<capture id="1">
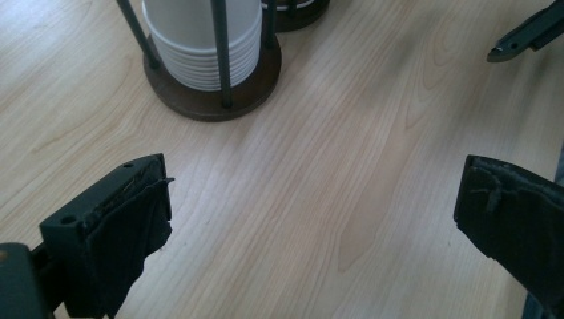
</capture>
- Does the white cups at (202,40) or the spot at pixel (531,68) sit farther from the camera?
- The spot at pixel (531,68)
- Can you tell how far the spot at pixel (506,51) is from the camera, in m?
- 0.160 m
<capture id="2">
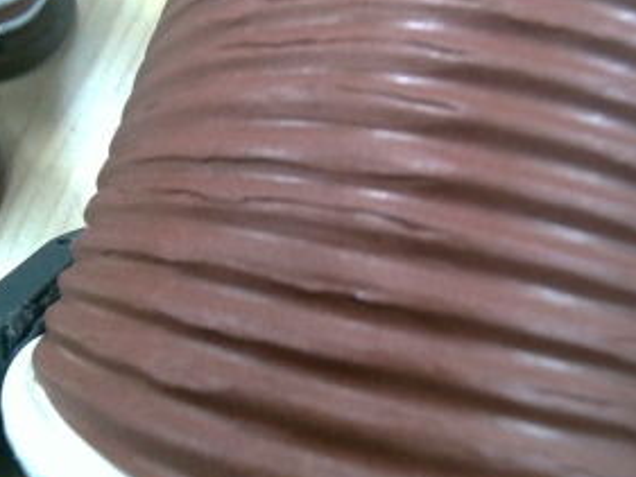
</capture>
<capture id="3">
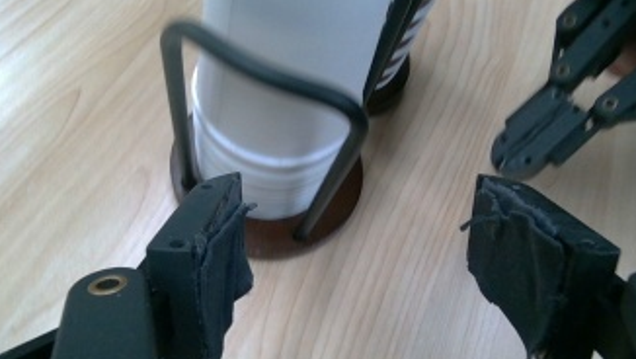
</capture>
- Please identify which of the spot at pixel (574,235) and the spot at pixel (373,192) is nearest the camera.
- The spot at pixel (574,235)
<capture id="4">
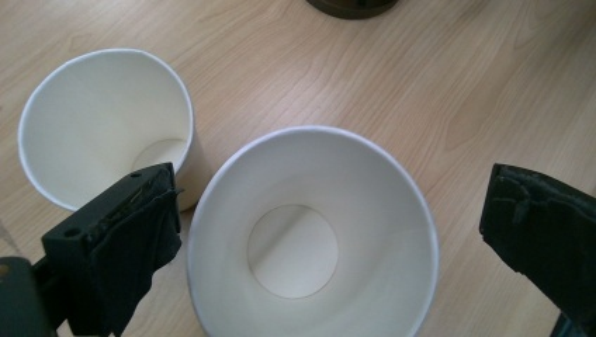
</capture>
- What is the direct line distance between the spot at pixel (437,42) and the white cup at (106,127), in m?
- 0.266 m
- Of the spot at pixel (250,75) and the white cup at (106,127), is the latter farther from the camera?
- No
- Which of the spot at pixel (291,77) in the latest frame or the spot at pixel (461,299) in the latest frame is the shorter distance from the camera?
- The spot at pixel (461,299) in the latest frame
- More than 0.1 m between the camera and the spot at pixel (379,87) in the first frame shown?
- Yes
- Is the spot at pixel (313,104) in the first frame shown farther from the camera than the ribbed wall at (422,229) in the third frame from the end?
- Yes
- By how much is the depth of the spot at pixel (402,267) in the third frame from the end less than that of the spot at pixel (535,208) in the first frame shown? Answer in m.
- 0.022 m
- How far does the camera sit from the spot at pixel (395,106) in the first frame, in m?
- 0.243 m
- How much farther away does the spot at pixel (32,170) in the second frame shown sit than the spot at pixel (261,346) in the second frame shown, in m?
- 0.148 m
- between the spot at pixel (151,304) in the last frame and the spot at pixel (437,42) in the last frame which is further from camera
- The spot at pixel (437,42) in the last frame
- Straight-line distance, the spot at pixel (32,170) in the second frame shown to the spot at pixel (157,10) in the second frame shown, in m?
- 0.114 m
